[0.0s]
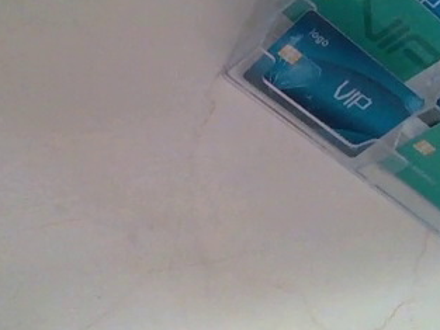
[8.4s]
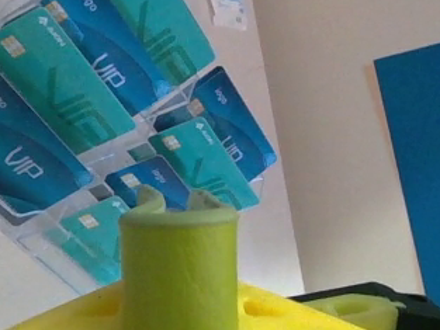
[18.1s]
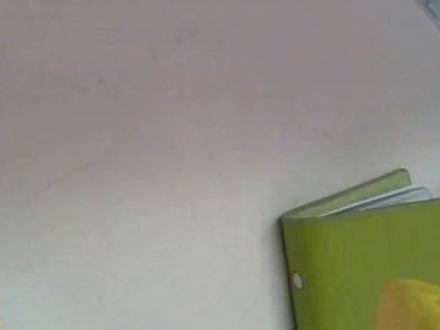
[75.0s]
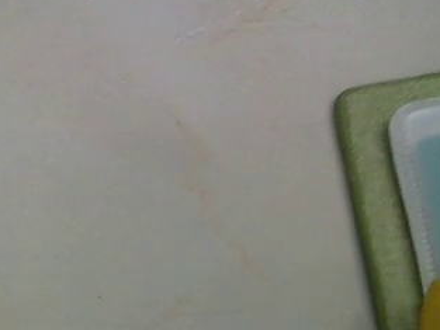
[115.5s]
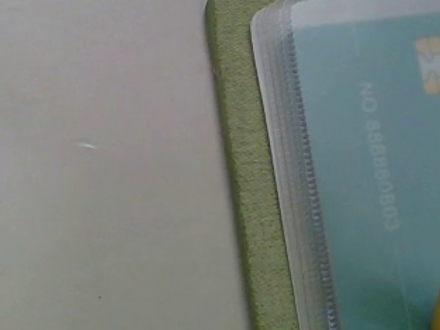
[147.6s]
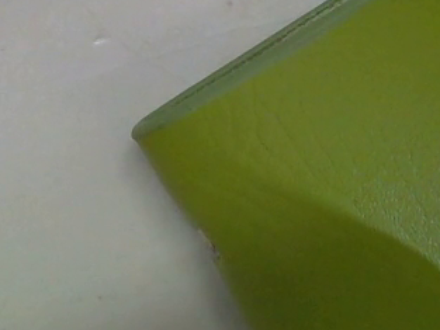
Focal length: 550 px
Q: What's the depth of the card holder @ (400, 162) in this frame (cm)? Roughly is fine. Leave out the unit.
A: 9
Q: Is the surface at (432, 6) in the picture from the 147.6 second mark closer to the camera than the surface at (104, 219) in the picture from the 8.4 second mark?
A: yes
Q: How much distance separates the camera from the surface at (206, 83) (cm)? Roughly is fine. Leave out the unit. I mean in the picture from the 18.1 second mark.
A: 19
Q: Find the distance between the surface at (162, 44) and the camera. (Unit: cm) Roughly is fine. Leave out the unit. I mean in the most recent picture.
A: 10
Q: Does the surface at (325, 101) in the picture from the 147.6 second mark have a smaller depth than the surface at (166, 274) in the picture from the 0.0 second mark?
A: yes
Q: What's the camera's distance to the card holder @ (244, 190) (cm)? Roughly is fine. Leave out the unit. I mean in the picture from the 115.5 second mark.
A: 10
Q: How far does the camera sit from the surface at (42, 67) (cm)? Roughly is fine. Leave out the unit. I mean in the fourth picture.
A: 10
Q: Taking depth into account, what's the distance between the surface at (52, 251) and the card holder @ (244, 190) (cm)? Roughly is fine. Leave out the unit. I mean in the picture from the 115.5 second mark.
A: 4
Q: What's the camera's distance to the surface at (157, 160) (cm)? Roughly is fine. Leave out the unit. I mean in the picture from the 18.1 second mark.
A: 18
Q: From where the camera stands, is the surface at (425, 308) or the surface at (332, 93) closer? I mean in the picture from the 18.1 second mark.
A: surface at (425, 308)
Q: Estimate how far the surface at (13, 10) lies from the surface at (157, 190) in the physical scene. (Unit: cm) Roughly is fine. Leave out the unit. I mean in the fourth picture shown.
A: 4
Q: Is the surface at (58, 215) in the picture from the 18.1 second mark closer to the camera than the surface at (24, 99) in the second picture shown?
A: yes
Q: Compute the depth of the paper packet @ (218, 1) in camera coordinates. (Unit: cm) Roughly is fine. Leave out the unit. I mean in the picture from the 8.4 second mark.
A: 62
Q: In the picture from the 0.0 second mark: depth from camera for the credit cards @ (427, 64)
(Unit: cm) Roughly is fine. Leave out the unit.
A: 30
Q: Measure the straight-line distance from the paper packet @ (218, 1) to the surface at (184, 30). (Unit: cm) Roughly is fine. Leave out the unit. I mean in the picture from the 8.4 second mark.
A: 34
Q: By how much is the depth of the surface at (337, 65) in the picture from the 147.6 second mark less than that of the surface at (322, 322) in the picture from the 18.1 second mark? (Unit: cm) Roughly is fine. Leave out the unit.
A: 11
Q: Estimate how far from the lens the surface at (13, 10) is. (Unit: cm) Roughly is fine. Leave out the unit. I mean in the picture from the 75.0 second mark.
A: 10
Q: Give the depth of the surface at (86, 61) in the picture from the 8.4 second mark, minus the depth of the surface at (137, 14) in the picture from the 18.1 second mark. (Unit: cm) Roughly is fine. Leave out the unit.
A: 10
